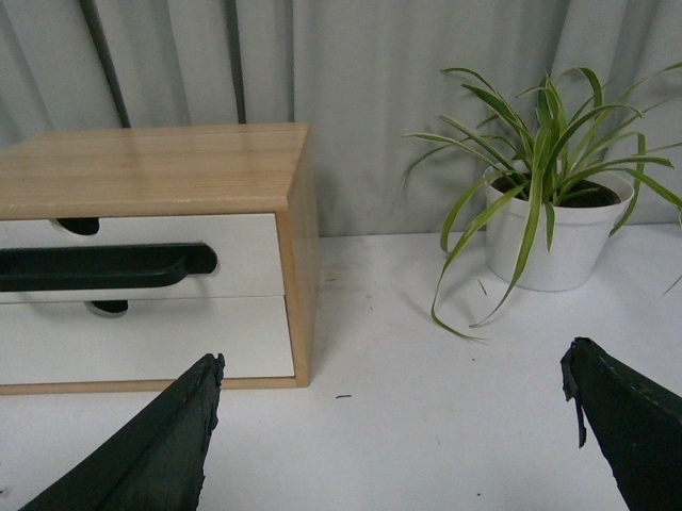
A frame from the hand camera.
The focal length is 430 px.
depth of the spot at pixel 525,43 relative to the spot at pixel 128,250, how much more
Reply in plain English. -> Roughly 21.6 cm farther from the camera.
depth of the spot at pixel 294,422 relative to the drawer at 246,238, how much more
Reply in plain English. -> Roughly 6.0 cm farther from the camera.
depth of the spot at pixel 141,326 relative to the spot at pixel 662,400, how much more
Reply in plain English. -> Roughly 31.4 cm farther from the camera.
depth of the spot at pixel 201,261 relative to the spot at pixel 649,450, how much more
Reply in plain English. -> Roughly 27.0 cm farther from the camera.
